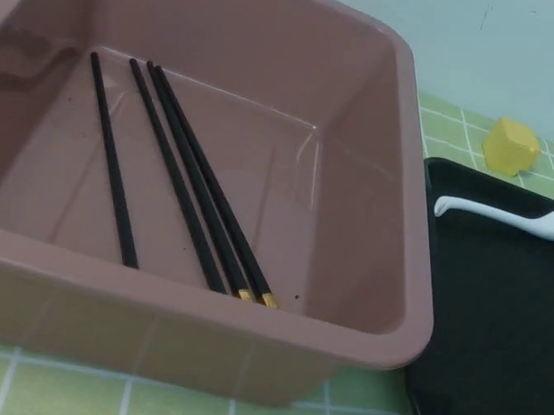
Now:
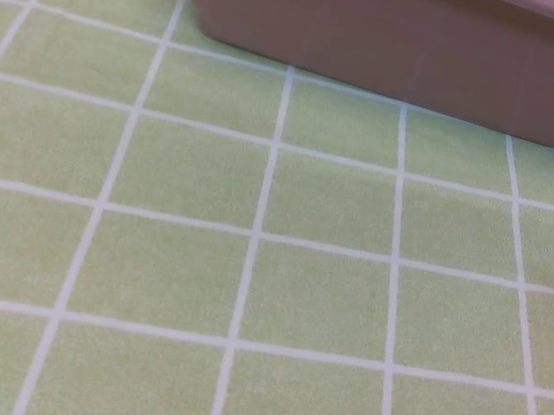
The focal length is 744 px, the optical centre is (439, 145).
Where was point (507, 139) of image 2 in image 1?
[230, 405]
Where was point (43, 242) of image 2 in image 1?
out of view
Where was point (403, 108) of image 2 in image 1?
[129, 382]
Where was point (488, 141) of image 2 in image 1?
[210, 409]
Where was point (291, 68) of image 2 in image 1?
[17, 350]
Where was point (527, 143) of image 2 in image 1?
[250, 407]
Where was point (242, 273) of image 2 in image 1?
out of view
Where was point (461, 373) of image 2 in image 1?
out of view
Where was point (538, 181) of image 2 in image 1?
out of view
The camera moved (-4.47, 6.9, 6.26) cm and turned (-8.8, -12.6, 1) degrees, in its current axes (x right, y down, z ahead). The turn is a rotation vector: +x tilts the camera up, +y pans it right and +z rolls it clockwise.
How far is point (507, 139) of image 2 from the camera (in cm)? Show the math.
Match in image 1: (230, 405)
Lens distortion: small
Without the rotation = (230, 405) rotated by (8.8, 12.6, -1) degrees = (407, 277)
Disparity in y = 277 - 139 = 138 px
Pixels from centre = 277 - 145 = 132 px
Depth = (focal length · move down - pixels from centre · move ahead) / disparity = (744 · 6.9 - 132 · 6.26) / 138 = (5133.6 - 826.32) / 138 = 4307.28 / 138 = 31.2 cm
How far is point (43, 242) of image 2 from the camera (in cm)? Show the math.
Match in image 1: out of view, so can't triangulate
Depth by eye ≈ 21.9 cm
